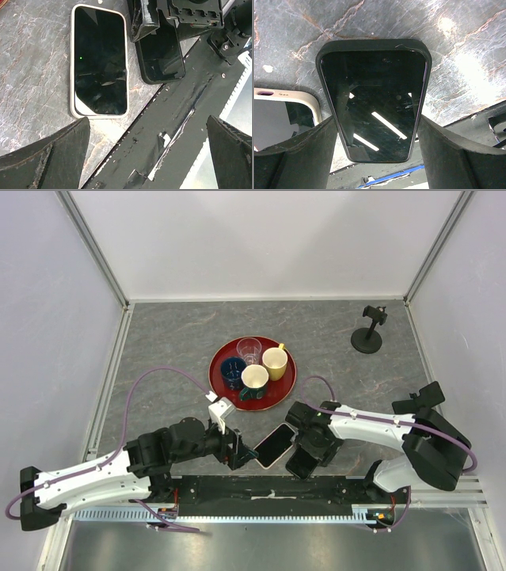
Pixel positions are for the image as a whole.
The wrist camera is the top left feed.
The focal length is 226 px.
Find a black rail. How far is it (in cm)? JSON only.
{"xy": [159, 145], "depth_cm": 32.5}
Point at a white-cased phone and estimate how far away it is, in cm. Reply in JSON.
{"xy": [99, 59], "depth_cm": 29.4}
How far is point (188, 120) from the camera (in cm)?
35.5
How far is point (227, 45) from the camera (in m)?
0.413
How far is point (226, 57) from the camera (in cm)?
41.4
